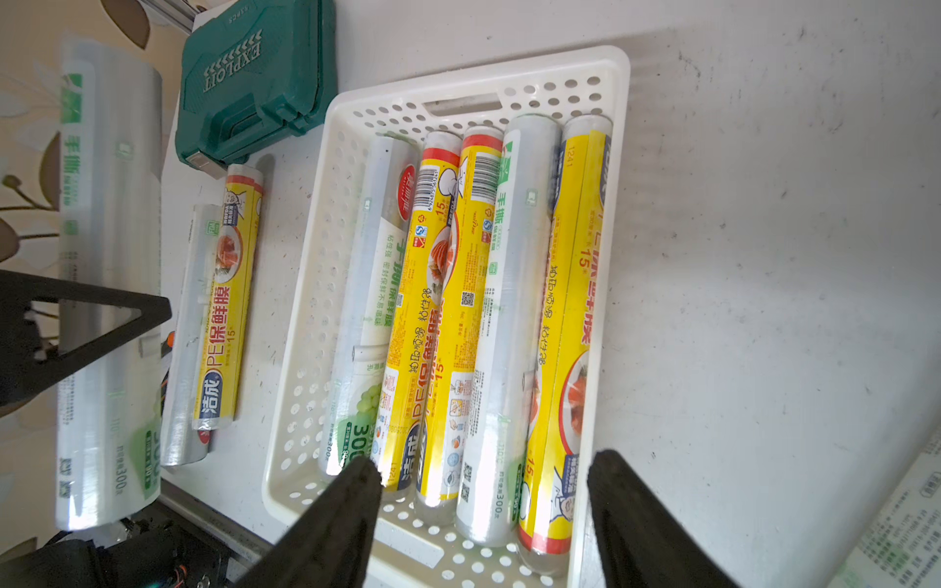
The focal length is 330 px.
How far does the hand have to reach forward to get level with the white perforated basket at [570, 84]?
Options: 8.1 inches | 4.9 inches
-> 8.1 inches
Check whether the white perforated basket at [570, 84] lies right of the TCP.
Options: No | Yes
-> Yes
